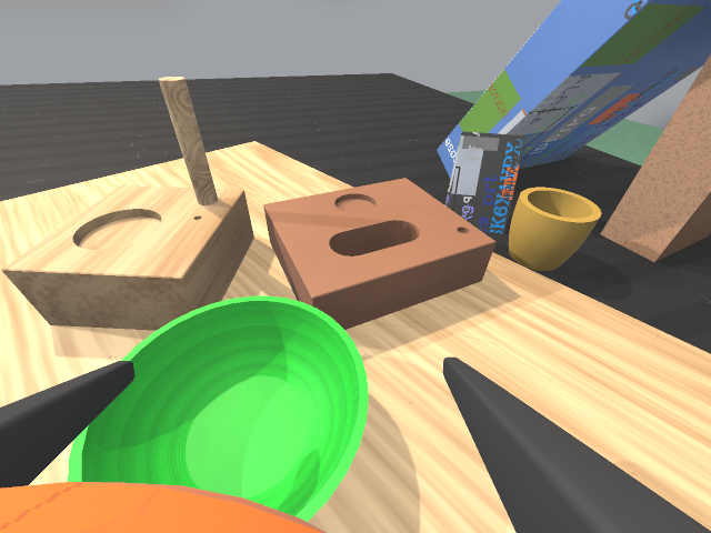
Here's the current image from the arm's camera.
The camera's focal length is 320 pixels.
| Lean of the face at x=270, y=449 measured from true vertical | 90 degrees |
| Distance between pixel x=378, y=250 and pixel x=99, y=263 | 14.6 centimetres |
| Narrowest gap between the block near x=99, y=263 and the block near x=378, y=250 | 1.3 centimetres |
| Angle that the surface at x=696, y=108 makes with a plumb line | 0 degrees |
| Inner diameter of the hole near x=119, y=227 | 4.1 centimetres |
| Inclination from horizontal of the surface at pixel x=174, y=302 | 90 degrees |
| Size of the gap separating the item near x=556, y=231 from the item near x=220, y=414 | 13.8 centimetres |
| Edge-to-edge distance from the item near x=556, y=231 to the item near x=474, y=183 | 1.3 centimetres |
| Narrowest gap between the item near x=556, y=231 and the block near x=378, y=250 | 3.0 centimetres |
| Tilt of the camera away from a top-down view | 51 degrees |
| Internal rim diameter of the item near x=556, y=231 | 3.6 centimetres |
